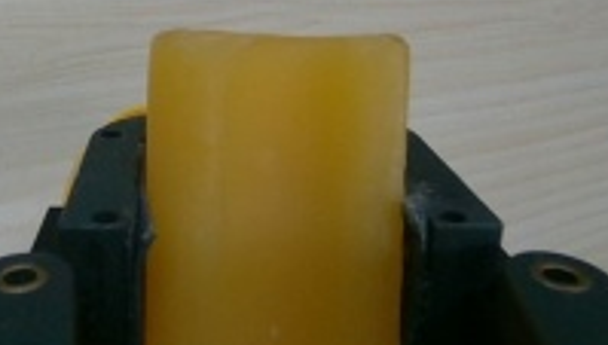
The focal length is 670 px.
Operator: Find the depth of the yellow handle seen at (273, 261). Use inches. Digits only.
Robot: 3.0
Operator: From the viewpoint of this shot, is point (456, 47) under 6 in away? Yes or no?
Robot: No.
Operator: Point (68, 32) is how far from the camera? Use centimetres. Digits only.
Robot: 25.0
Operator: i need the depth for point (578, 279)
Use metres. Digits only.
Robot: 0.076
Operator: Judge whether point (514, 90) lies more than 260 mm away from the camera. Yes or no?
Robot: Yes.
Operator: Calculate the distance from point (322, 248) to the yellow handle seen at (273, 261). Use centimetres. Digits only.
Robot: 0.6
